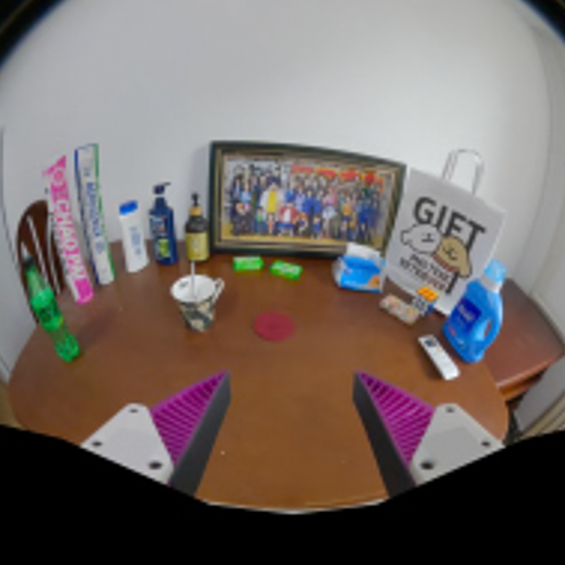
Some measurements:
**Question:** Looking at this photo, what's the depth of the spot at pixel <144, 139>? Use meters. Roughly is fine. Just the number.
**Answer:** 0.67

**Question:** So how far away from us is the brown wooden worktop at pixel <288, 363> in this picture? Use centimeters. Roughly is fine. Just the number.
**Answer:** 50

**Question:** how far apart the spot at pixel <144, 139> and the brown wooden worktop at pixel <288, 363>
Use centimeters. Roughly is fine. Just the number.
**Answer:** 80

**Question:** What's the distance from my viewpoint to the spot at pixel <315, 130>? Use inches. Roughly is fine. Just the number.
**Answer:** 28

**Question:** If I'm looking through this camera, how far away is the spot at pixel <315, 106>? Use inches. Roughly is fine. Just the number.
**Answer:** 26

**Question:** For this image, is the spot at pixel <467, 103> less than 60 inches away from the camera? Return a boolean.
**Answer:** True

